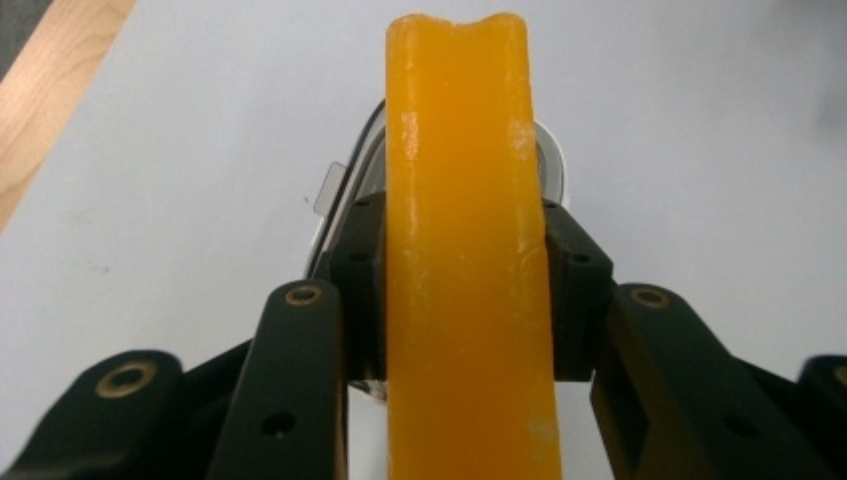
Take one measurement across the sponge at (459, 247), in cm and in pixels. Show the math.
Physical size: about 3.2 cm
Endpoints: (386, 250), (543, 244)
Size in the image = sqrt((543 - 386)^2 + (250 - 244)^2) = 157 px
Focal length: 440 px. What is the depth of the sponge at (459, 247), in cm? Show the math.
Depth = focal length * physical size / size in the image = 440 * 3.2 / 157 = 9.0 cm
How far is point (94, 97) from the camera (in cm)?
22.8
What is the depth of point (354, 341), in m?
0.085
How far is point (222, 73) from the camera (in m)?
0.234
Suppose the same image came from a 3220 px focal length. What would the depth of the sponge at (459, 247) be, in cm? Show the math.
Depth = focal length * physical size / size in the image = 3220 * 3.2 / 157 = 65.6 cm
